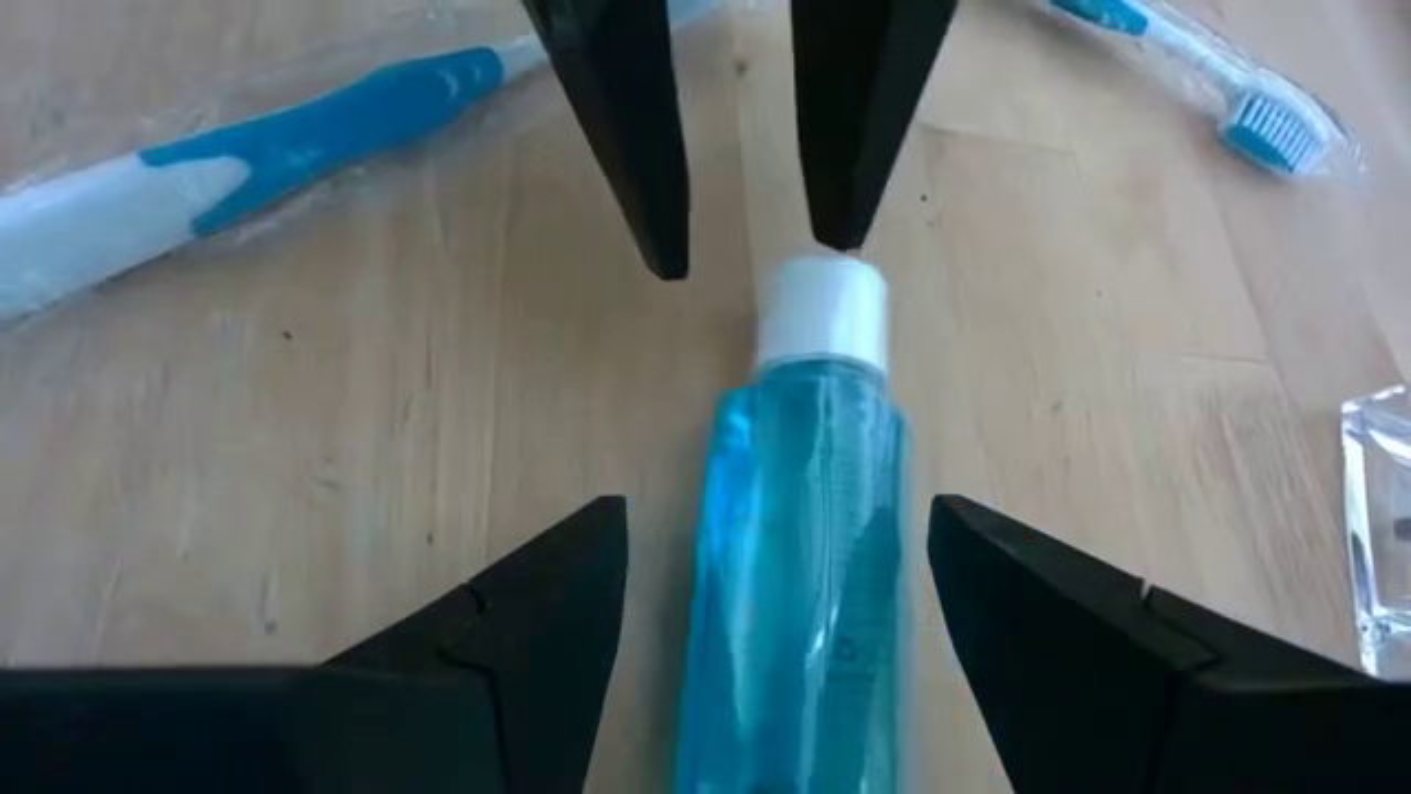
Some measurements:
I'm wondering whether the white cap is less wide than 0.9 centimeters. no
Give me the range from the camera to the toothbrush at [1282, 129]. approximately 20.1 centimeters
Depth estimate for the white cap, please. approximately 11.6 centimeters
